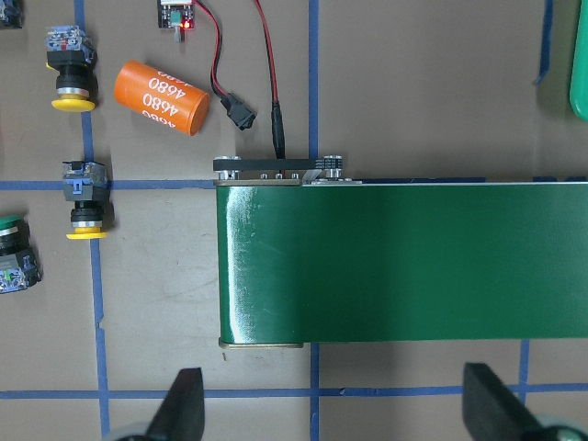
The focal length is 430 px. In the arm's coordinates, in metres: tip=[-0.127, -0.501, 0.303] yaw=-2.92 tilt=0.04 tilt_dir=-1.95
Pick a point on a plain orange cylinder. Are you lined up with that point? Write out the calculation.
Plain orange cylinder: pixel (145, 89)
Where the gripper would land: (306, 264)
Gap right in the image ≈ -0.147 m
Gap up in the image ≈ 0.166 m
Image right, in the arm's axes = (cos(yaw), sin(yaw)) = (cos(-2.92), sin(-2.92)) = (-0.976, -0.220)
Image up, in the arm's axes = (-sin(yaw), cos(yaw)) = (0.220, -0.976)
Move = gap right × image right + gap up × image up = -0.147 × (-0.976, -0.220) + 0.166 × (0.220, -0.976) = (0.180, -0.130) m
New position = tip + move = (-0.127, -0.501) + (0.180, -0.130) = (0.053, -0.631) m
Length of the move = √(0.180² + (-0.130)²) = 0.222 m
Lined up (within 0.02 m)? 0.222 ≥ 0.02, so no
